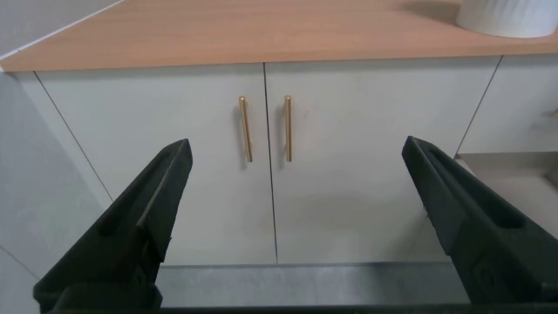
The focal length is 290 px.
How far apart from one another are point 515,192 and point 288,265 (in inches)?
28.21

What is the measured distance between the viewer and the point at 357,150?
0.621 m

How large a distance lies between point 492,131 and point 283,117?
1.442 ft

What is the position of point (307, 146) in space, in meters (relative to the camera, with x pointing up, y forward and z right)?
(0.026, 0.612, 0.062)

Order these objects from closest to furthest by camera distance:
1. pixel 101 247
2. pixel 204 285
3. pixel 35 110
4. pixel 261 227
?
pixel 101 247 < pixel 35 110 < pixel 261 227 < pixel 204 285

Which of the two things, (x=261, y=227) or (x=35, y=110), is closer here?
(x=35, y=110)

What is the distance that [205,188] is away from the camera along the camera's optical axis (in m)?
0.693

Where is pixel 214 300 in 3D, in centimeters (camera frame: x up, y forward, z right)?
(-46.9, 93.9, -21.3)

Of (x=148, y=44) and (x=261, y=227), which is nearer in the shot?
(x=148, y=44)

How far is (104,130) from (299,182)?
1.426ft

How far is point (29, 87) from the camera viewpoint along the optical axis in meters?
0.509

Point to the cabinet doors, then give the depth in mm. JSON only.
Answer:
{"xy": [261, 131], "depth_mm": 583}

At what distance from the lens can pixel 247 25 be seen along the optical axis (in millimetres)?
592

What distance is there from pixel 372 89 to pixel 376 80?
18 mm

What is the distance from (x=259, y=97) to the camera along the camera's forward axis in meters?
0.529

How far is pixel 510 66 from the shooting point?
0.496 meters

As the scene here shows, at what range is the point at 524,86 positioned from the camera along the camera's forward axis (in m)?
0.523

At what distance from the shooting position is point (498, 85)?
519mm
